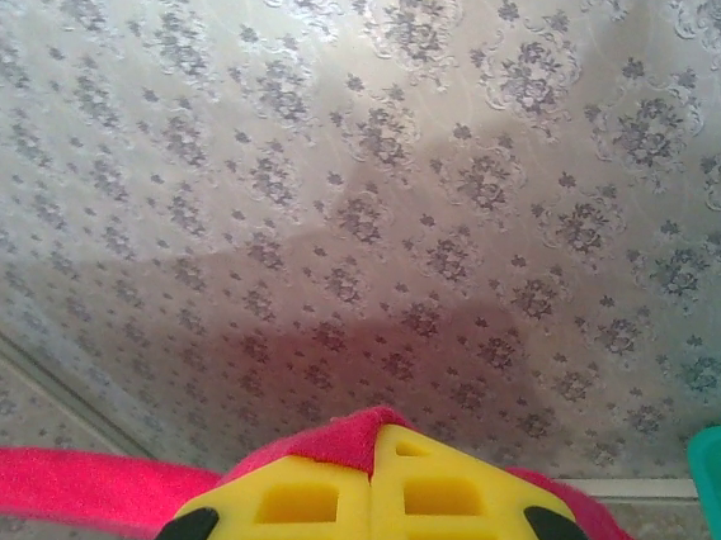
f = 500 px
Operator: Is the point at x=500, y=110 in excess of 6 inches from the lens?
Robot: Yes.
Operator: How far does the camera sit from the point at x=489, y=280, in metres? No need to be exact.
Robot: Depth: 0.45 metres.
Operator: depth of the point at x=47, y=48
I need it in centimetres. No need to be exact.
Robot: 42 centimetres from the camera.
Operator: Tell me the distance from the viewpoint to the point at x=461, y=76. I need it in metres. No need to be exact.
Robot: That's 0.34 metres.
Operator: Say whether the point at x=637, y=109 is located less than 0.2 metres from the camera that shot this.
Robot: No.
